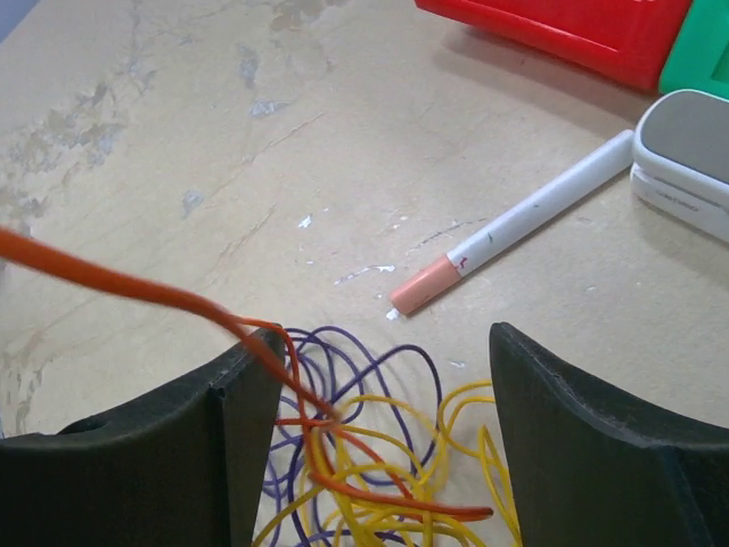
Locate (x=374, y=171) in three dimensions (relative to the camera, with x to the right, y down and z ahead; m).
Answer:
(0.005, -0.051, 0.248)

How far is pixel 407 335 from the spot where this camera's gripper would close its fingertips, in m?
0.065

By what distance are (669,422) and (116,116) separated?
38.8 centimetres

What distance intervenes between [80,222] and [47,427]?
0.434 feet

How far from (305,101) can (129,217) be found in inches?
5.33

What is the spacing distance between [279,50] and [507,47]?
14.3cm

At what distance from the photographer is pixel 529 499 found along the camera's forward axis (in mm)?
104

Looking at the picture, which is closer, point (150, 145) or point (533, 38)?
point (533, 38)

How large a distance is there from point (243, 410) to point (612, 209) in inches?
6.29

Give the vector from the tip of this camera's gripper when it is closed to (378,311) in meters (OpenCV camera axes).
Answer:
(0.000, -0.001, 0.073)

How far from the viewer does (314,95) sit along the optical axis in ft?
0.927

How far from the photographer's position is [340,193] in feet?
0.829

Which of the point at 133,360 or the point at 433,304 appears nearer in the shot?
the point at 433,304

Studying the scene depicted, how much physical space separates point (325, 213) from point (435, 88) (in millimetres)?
84

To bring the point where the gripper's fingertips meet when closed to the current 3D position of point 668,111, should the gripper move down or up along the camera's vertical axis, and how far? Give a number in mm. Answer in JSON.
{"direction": "up", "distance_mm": 71}

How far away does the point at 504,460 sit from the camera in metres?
0.180

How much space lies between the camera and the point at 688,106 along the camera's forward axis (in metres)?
0.155

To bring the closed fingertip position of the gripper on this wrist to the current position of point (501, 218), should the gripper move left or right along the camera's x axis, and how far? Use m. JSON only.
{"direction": "right", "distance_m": 0.049}

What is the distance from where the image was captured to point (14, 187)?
39.1 cm

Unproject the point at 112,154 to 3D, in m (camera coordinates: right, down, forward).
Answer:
(-0.173, -0.082, 0.349)

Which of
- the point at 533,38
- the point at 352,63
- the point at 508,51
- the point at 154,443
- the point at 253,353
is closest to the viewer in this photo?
the point at 154,443

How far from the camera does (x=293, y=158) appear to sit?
274 mm

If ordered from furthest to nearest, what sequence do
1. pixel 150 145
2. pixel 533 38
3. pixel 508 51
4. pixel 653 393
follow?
pixel 150 145, pixel 508 51, pixel 533 38, pixel 653 393

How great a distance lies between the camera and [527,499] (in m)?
0.106

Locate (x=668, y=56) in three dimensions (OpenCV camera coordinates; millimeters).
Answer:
(105, -75, 165)

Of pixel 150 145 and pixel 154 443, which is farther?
pixel 150 145

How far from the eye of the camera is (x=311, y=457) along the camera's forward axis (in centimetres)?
20.3
